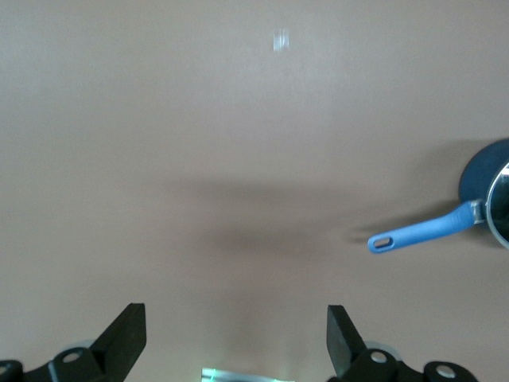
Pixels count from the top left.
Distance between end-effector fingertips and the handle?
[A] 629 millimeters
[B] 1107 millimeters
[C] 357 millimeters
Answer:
[C]
